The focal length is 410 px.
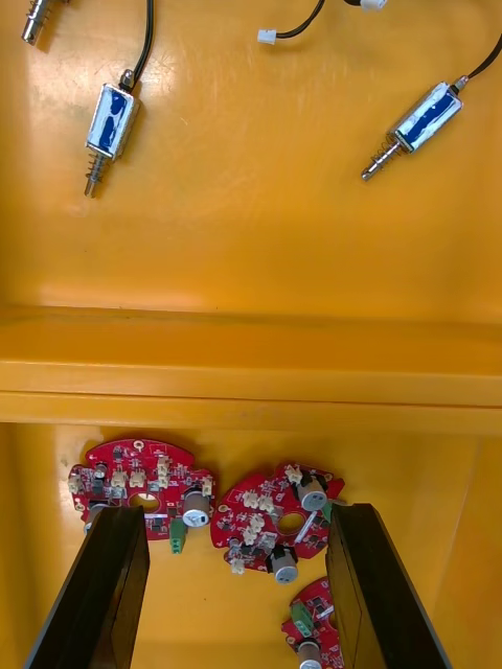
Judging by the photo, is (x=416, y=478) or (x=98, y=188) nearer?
(x=98, y=188)

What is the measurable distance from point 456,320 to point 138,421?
0.613 feet

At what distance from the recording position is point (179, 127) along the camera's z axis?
0.205 metres

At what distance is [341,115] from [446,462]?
22.3cm

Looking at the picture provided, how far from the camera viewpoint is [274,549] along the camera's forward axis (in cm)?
27.6

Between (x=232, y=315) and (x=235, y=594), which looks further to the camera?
(x=235, y=594)

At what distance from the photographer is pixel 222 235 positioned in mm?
222

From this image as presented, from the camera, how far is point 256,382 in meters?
0.178

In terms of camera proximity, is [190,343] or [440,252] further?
[440,252]

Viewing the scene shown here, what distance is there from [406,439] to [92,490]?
0.200 metres

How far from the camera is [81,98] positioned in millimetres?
199

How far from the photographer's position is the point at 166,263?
22.5 centimetres

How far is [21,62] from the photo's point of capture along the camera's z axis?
0.194 metres

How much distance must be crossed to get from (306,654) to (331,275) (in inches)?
10.96

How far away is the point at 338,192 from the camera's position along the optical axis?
216 millimetres

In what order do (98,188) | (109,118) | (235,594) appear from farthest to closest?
(235,594) > (98,188) > (109,118)

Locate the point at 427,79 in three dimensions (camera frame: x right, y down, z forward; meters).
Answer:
(0.092, -0.121, 0.200)

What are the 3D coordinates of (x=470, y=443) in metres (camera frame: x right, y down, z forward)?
(0.149, 0.078, 0.264)

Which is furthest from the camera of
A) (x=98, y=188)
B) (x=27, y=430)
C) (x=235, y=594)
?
(x=235, y=594)

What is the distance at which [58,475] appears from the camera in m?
0.265

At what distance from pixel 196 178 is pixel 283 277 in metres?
0.071

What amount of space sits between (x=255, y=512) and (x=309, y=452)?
51 mm

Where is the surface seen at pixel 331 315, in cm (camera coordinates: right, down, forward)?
(5.2, -0.5, 23.6)
